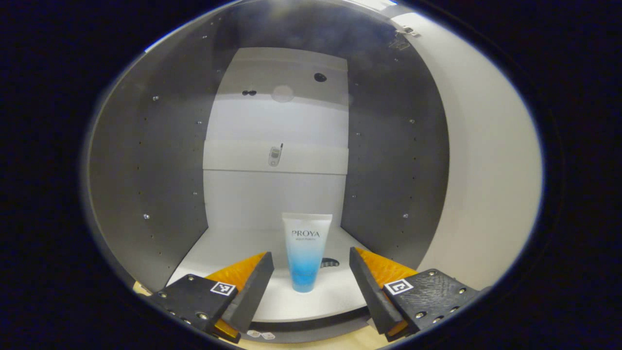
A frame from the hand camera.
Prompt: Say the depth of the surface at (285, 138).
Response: roughly 14.3 in

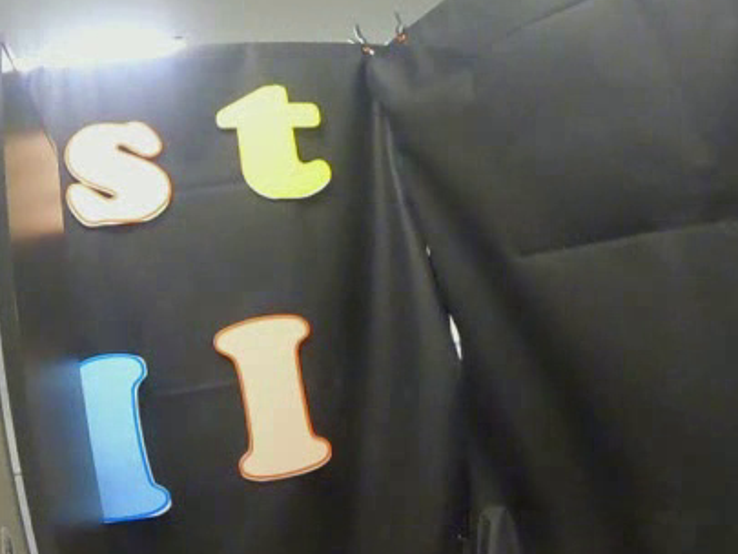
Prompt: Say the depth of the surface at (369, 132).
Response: roughly 46.0 in

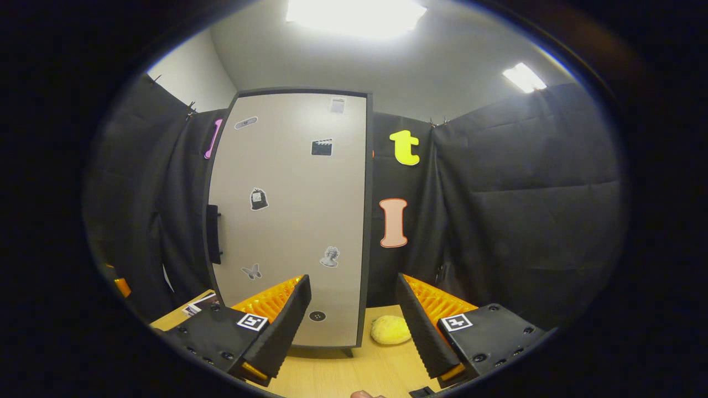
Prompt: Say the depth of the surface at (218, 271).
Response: roughly 12.0 in

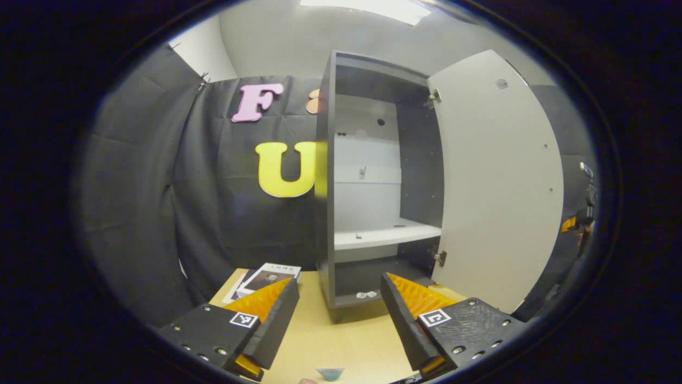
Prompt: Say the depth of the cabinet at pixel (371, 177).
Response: roughly 28.4 in

